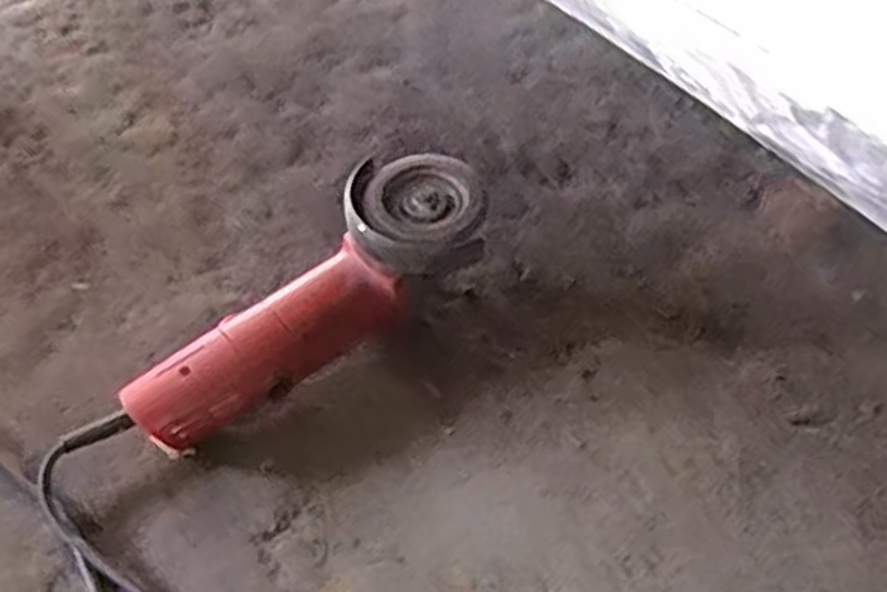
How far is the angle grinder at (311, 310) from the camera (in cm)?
65.9
